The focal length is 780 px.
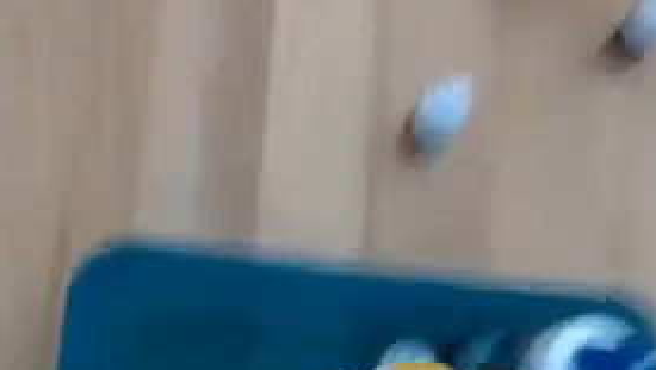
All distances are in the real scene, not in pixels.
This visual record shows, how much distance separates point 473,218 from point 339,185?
0.184 ft

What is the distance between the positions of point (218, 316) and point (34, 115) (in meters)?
0.103

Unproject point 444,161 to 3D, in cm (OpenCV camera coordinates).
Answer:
(4.8, -0.9, 31.7)

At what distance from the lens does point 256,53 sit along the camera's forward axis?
317mm

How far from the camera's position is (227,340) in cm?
27.9

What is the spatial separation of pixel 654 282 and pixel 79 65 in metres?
0.248

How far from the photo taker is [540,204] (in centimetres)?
31.9

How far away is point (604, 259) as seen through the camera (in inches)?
12.46

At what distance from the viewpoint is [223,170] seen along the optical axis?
0.301 meters

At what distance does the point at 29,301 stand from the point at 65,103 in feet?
0.251

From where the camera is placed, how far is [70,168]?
0.293 m

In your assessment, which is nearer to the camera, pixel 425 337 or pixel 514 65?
pixel 425 337

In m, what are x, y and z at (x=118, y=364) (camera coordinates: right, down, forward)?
(-0.075, 0.064, 0.272)

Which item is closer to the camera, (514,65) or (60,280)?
(60,280)

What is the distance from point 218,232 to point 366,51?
98 millimetres

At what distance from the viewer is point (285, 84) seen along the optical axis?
0.315m

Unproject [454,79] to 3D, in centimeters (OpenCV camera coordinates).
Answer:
(5.3, -4.3, 32.8)

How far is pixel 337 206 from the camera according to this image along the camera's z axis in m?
0.305

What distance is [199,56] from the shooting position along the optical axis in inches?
12.33

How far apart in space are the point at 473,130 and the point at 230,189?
104mm

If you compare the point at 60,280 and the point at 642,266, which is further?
the point at 642,266
